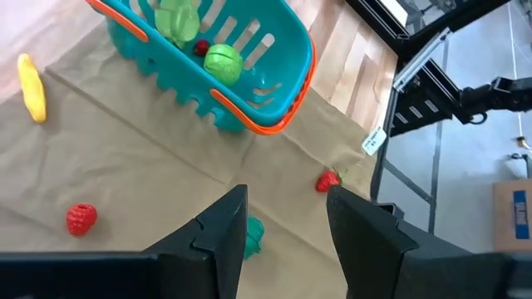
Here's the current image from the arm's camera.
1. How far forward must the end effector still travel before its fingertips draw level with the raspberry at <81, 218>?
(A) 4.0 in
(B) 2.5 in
A
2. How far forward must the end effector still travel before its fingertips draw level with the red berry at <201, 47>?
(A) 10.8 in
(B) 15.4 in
A
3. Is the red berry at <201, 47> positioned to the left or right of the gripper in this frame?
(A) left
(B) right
A
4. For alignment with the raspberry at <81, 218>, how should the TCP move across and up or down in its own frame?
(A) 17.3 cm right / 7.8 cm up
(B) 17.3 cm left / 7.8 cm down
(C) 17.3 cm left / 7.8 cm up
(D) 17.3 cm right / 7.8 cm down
B
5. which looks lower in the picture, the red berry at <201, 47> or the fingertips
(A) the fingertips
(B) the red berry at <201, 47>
A
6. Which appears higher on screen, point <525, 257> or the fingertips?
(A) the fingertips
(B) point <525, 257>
A
